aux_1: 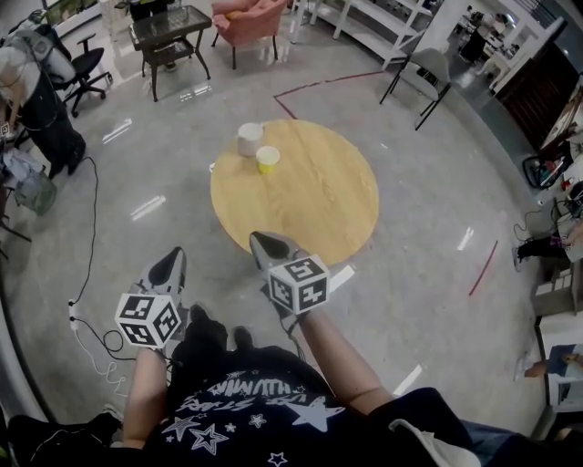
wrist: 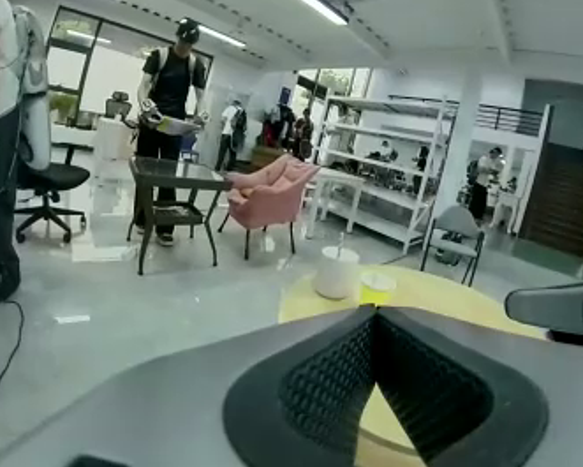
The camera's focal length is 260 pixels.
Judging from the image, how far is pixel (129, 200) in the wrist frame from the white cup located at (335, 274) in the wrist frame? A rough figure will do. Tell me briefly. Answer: About 3.2m.
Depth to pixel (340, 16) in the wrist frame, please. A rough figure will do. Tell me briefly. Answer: About 2.4m from the camera.
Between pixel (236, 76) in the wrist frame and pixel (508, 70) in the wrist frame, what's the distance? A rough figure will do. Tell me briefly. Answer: Around 5.3m.
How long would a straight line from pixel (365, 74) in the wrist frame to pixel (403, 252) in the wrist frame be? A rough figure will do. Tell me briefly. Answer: About 4.7m.
